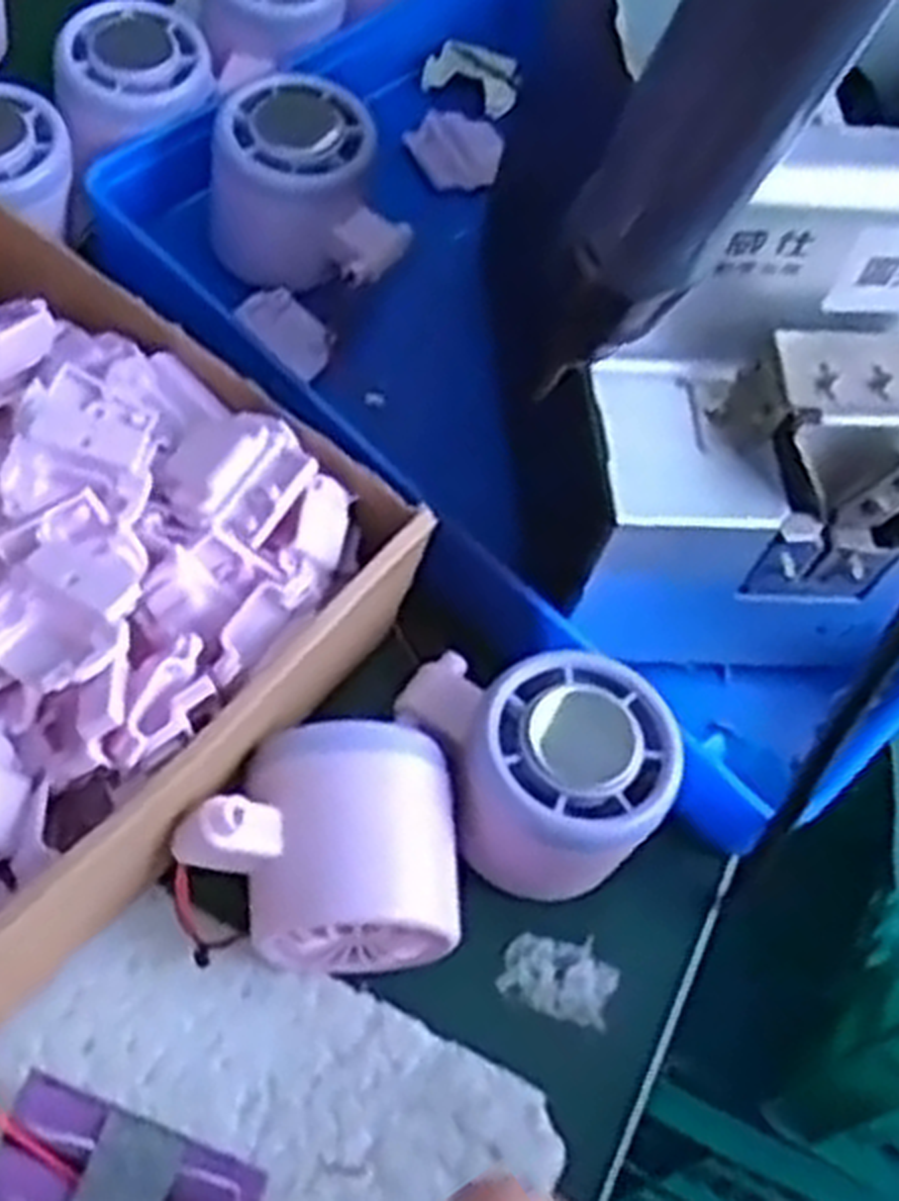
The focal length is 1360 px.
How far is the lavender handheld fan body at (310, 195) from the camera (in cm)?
48.0
